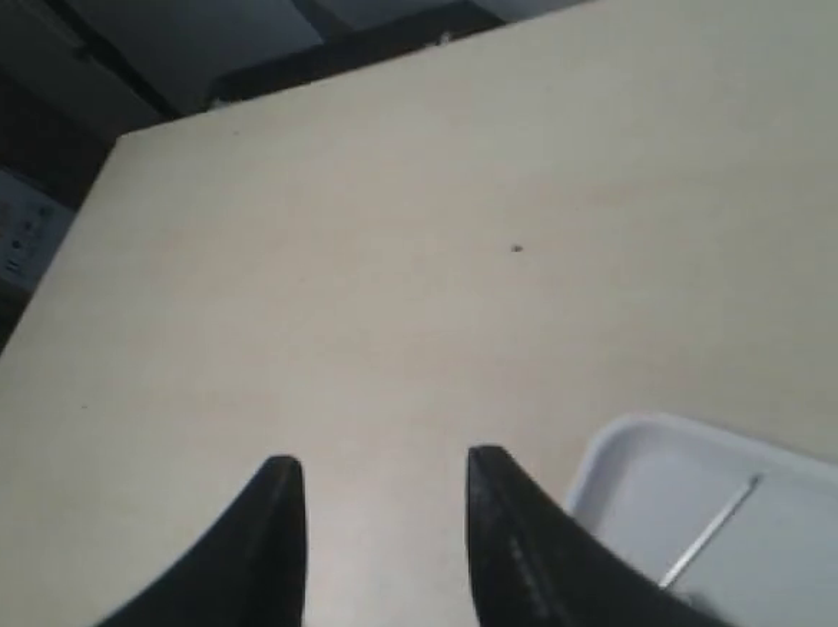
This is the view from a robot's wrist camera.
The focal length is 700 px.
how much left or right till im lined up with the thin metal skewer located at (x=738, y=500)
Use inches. Around 6.1 inches to the right.
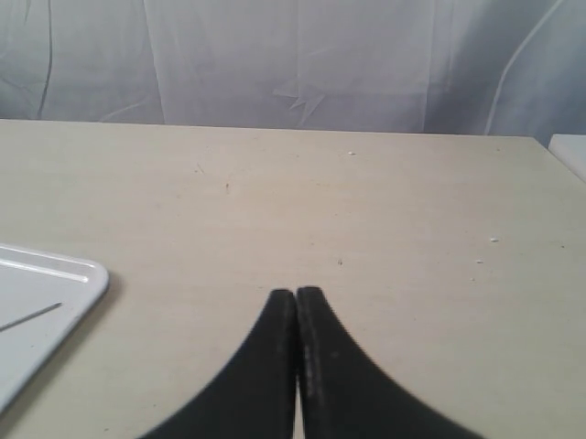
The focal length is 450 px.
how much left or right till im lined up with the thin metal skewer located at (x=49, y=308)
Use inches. Around 7.5 inches to the left.
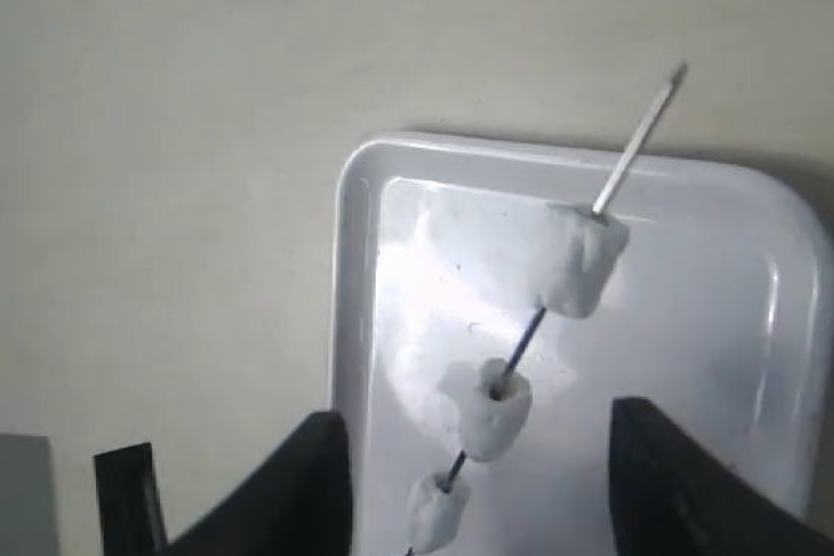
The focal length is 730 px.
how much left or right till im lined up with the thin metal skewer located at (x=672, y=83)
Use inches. Around 2.3 inches to the right.
